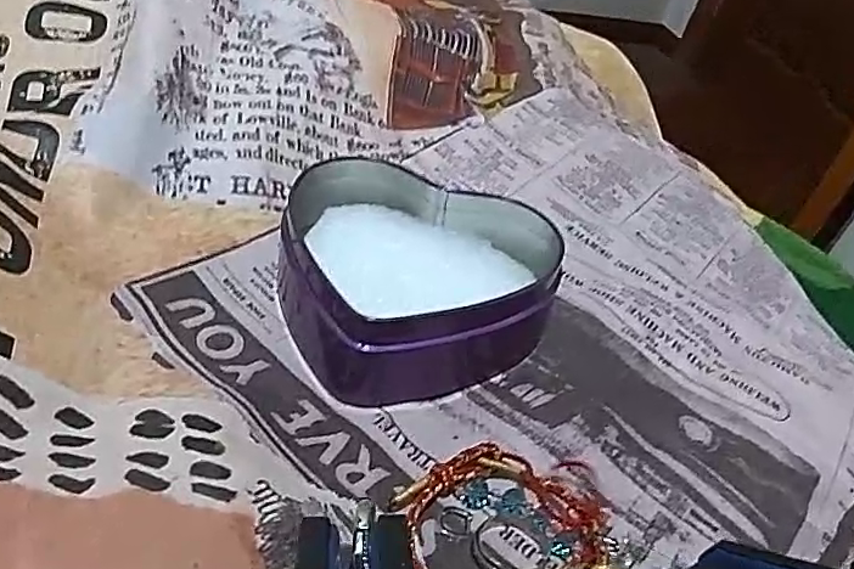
> please estimate depth for the purple heart-shaped tin
22.5 cm
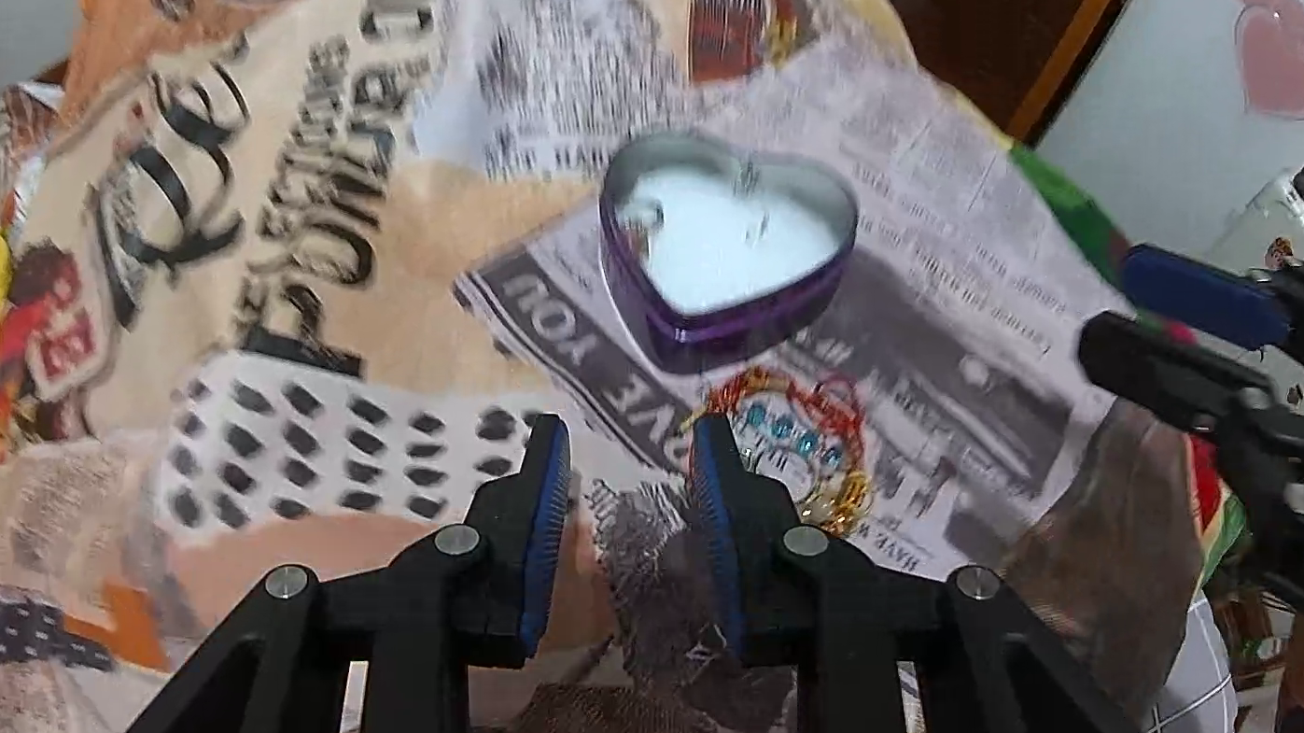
> please estimate depth for the purple heart-shaped tin
21.0 cm
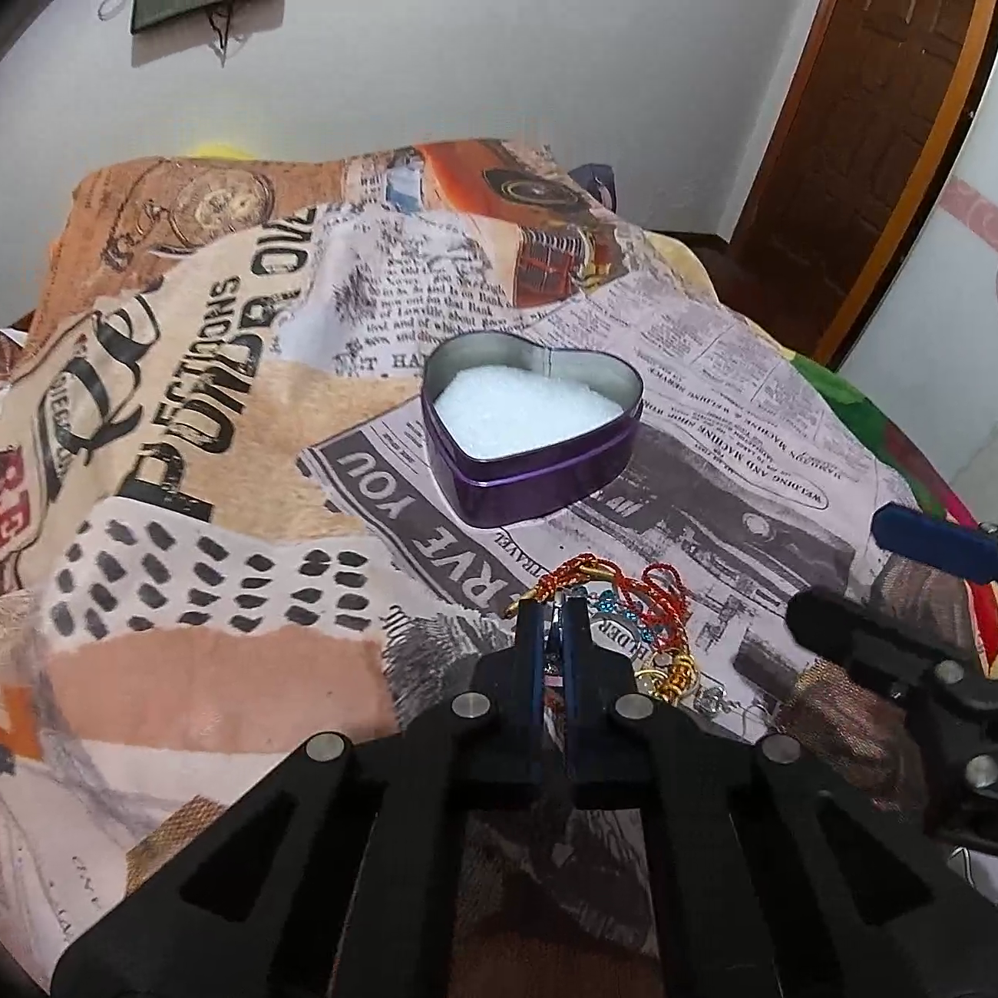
> please estimate depth for the newspaper-print cloth at (219, 556)
13.1 cm
